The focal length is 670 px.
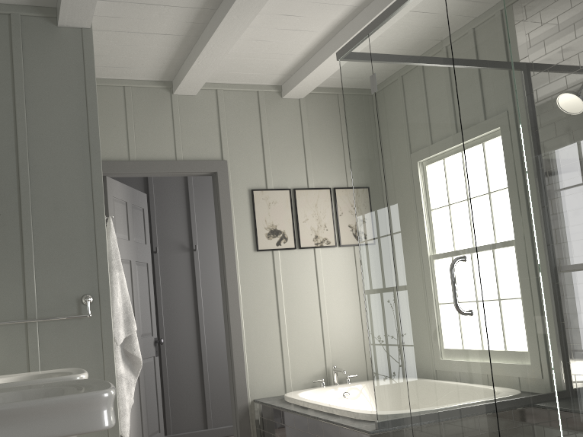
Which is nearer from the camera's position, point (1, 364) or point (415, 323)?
point (415, 323)

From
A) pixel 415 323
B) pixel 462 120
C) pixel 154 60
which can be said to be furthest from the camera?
pixel 154 60

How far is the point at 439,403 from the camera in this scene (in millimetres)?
2759

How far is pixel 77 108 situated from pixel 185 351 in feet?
9.63

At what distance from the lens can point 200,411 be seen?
5.87 m

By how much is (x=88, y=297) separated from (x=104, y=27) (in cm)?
158

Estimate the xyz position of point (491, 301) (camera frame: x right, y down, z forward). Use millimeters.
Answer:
(722, 302, 2446)

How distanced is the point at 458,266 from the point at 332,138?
283cm

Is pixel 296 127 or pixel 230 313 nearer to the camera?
pixel 230 313

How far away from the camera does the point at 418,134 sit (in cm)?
284

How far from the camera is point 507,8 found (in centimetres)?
234

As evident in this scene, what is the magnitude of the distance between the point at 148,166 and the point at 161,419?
1974 mm

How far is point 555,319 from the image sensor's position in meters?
2.21

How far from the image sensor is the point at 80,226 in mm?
3479

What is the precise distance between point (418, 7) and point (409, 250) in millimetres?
1013

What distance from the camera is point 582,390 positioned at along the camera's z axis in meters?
2.21

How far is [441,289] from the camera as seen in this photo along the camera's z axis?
272cm

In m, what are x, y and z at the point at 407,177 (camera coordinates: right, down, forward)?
(0.50, -0.18, 2.93)

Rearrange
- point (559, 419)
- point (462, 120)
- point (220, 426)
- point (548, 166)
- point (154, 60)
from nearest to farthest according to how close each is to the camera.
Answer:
point (559, 419), point (548, 166), point (462, 120), point (154, 60), point (220, 426)

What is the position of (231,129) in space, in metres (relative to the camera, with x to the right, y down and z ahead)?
(-0.45, -0.66, 5.00)

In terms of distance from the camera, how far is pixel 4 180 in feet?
11.1

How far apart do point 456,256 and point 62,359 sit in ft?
6.59

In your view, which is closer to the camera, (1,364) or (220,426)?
(1,364)
